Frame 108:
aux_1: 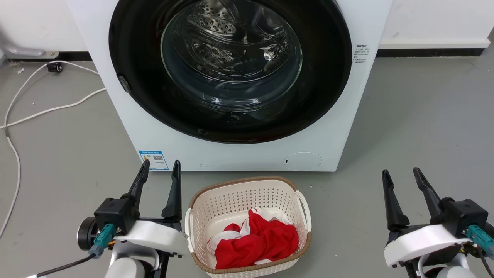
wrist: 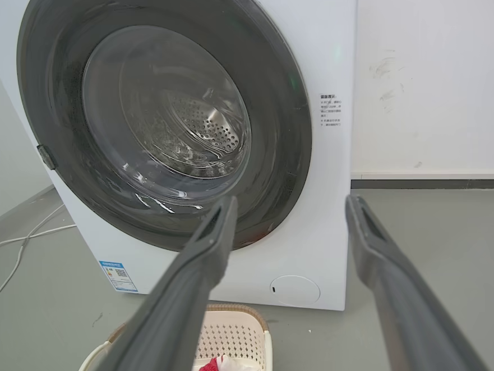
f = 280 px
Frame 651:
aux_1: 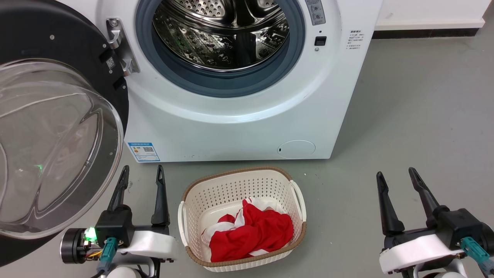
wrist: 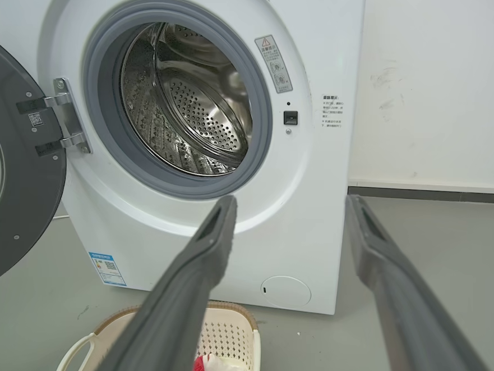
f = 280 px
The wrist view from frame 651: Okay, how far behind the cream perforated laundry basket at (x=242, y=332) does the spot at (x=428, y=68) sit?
Depth difference is 27.3 cm.
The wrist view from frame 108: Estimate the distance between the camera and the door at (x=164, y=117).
The camera is 54.1 cm from the door at (x=164, y=117).
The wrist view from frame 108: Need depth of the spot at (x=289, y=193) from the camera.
43.5 cm, roughly.
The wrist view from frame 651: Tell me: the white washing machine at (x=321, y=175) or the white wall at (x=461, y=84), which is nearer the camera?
The white washing machine is nearer.
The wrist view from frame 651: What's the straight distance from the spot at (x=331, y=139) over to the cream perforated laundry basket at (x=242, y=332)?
roughly 39.9 cm
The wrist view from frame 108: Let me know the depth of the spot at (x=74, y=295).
I'd say 85.8 cm.
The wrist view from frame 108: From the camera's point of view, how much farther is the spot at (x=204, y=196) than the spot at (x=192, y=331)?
About 48.6 cm.
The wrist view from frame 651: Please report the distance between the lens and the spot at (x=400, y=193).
Close to 101.3 cm.
